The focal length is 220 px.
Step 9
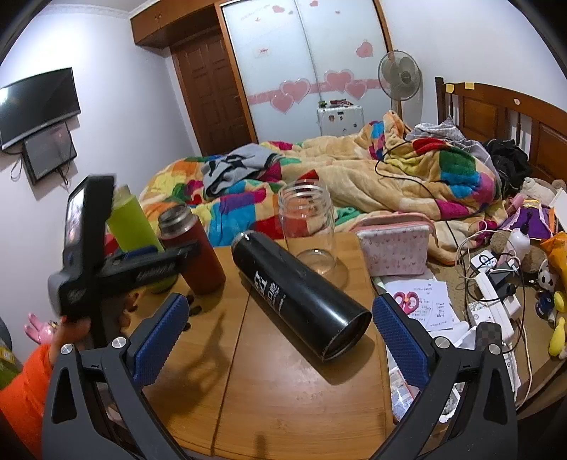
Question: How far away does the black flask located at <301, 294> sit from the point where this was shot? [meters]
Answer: 0.200 m

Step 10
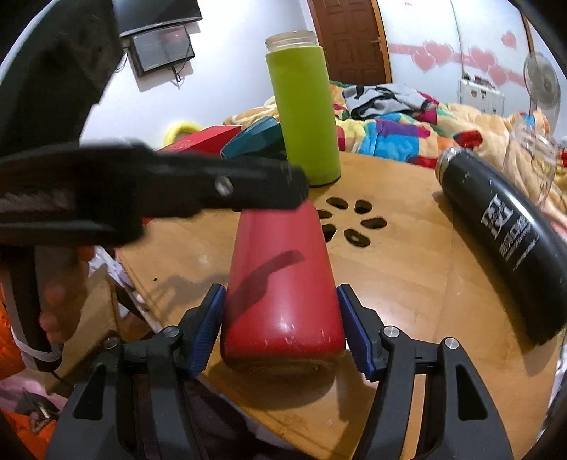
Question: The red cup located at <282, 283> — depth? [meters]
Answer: 0.092 m

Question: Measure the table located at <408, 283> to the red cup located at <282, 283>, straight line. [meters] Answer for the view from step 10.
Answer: 0.107 m

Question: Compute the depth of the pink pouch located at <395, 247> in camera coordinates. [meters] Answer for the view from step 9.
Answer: 0.434 m

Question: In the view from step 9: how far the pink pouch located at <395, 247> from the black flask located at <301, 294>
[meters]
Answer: 0.334 m

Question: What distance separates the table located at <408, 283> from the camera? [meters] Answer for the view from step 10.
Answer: 0.140 m

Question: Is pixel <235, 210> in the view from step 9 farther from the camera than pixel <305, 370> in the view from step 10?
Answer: Yes

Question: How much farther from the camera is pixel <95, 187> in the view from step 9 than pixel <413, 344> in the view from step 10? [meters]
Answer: 0.068 m

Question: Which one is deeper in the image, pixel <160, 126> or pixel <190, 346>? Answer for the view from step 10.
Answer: Pixel <160, 126>

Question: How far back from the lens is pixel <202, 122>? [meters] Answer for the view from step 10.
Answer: 1.328 m

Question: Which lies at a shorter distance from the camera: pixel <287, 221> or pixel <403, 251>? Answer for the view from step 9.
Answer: Pixel <287, 221>

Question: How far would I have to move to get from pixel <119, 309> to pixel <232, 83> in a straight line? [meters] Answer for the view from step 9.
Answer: 2.866 m

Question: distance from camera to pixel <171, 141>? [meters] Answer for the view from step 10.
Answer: 1.158 m

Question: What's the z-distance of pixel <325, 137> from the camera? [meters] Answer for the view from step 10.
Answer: 0.219 m

